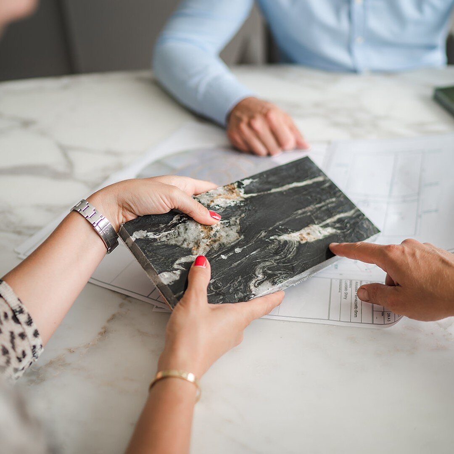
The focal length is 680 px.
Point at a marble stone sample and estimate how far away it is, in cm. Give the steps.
Position in the image: (250, 235)
Opposite edges: (140, 262), (357, 209)
Span in pixels = √((357 − 140)² + (262 − 209)²) = 223 px
True span ≈ 25.9 cm
Distance from the camera = focal length × true span / span in pixels = 680 × 25.9 / 223 = 79.0 cm
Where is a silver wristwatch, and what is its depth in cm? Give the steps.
Position in the image: (98, 223)
Opposite edges: (79, 201), (117, 246)
Span in pixels = √((117 − 79)² + (246 − 201)²) = 59 px
True span ≈ 6.6 cm
Distance from the camera = focal length × true span / span in pixels = 680 × 6.6 / 59 = 76.1 cm
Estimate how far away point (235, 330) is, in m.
0.705
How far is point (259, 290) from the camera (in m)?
0.742
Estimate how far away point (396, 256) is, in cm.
74.9
